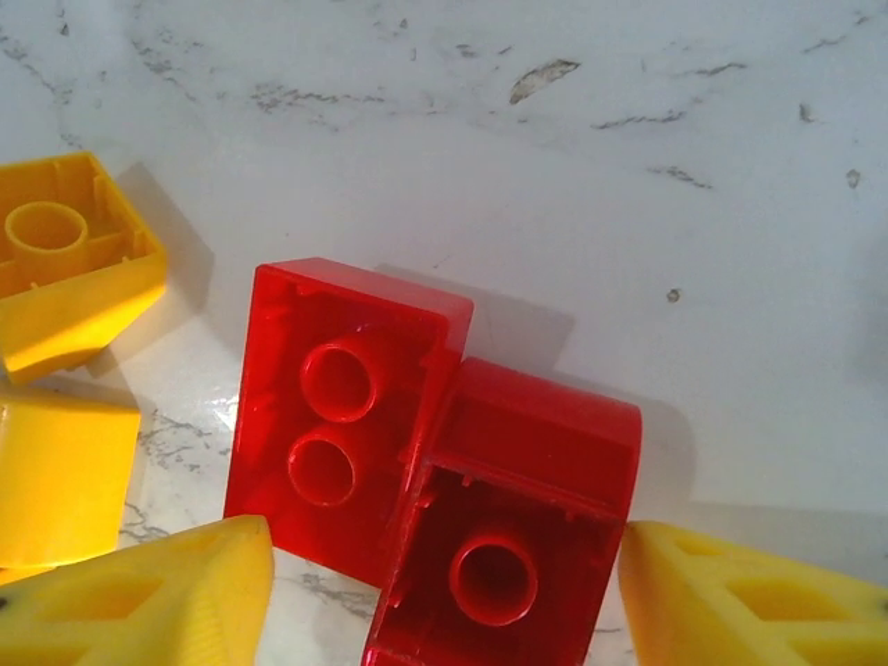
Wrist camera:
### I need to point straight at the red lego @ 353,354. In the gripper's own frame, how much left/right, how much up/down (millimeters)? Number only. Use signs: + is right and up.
-15, 34

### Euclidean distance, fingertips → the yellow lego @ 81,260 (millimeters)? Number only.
90

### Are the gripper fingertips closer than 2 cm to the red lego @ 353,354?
no

